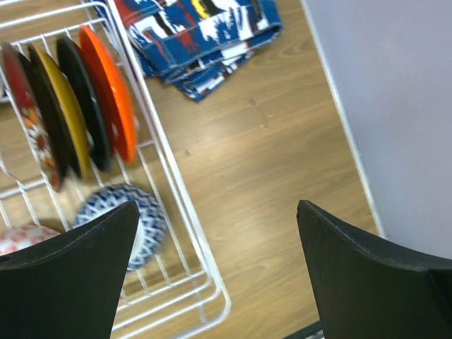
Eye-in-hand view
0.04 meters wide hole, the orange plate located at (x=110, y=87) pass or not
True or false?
true
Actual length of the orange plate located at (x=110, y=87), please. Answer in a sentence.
Tip to tip, the orange plate located at (x=110, y=87) measures about 0.128 meters.
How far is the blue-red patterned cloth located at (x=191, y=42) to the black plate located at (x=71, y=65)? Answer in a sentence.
The black plate located at (x=71, y=65) lies at a distance from the blue-red patterned cloth located at (x=191, y=42) of about 0.158 meters.
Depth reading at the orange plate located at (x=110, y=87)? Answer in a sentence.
The distance between the camera and the orange plate located at (x=110, y=87) comes out to 0.244 meters.
